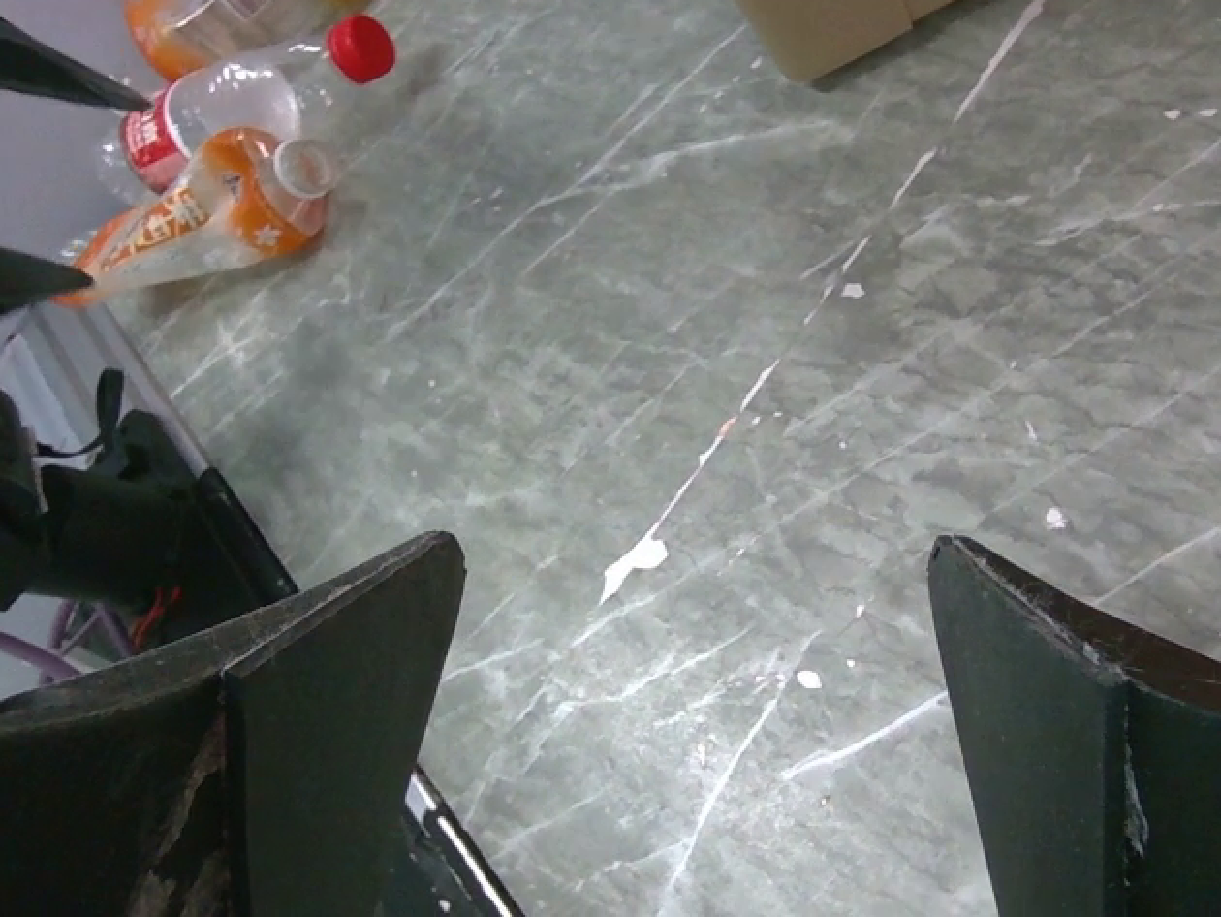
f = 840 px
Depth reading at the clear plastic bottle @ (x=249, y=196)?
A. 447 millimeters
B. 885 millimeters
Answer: A.
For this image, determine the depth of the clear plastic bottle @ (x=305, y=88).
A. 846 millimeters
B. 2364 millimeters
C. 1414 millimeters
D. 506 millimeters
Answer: D.
